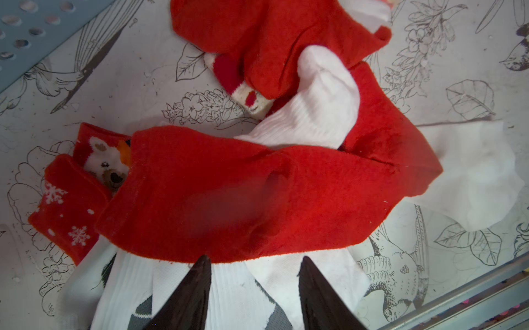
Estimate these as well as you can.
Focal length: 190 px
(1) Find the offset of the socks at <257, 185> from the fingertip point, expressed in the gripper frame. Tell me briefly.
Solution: Go 1 mm right, 21 mm up and 39 mm forward.
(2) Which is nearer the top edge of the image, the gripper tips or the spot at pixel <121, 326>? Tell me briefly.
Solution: The gripper tips are closer to the top edge than the spot at pixel <121, 326>.
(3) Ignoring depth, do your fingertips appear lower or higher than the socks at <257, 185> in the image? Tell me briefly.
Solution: In the image, the fingertips appear lower than the socks at <257, 185>.
